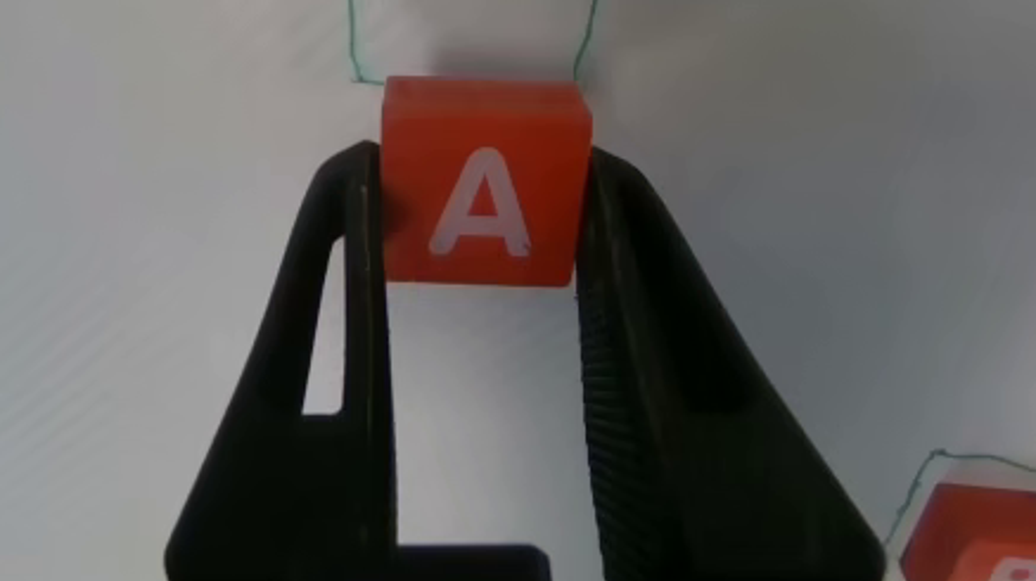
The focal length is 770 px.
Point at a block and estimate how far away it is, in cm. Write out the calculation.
Location: (482, 141)
Edge pixels: (480, 284), (488, 82)
Apparent size = sqrt((488 - 480)^2 + (284 - 82)^2) = 202 px
True size: about 3.1 cm
Distance = focal length * true size / apparent size = 770 * 3.1 / 202 = 11.8 cm
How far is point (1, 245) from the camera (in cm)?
17.3
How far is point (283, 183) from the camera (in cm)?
15.8
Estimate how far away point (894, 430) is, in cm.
17.2
